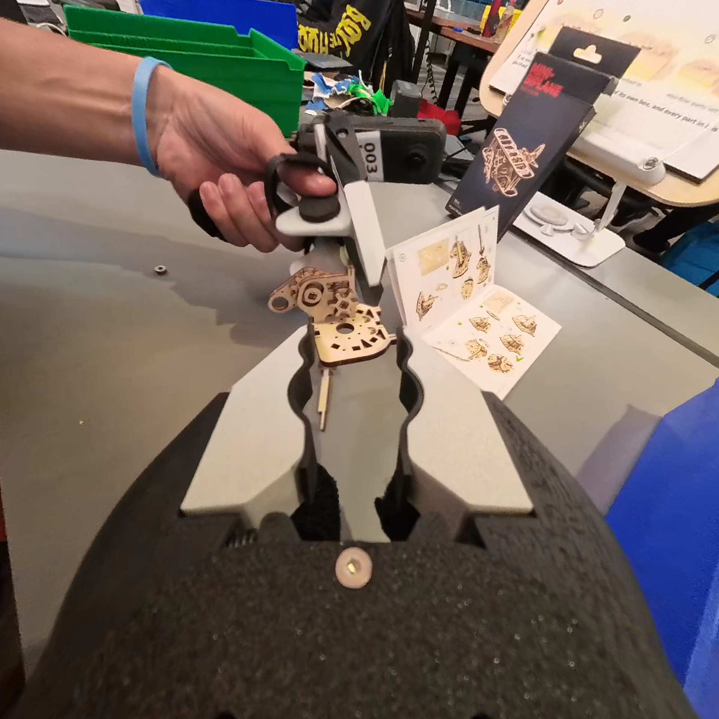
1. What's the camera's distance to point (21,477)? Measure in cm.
17.2
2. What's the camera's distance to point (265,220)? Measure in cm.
21.1
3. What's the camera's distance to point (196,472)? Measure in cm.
6.9
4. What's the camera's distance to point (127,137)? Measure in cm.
20.7
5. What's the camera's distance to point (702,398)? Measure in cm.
23.5
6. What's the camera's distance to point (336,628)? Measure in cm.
4.3
